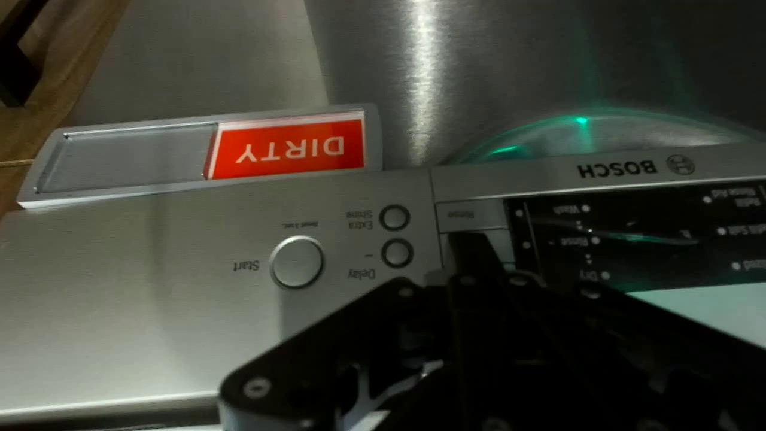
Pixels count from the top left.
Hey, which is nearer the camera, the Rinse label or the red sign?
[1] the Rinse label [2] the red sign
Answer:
1
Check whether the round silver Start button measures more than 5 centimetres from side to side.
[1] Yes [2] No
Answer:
2
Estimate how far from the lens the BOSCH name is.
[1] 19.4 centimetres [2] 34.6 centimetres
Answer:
1
